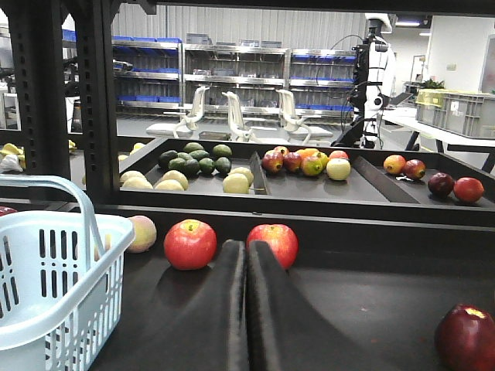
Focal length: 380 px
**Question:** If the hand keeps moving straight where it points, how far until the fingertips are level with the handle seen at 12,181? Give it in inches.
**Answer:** around 10.7in

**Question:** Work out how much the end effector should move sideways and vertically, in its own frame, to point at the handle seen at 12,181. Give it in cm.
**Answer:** left 23.7cm / down 7.9cm

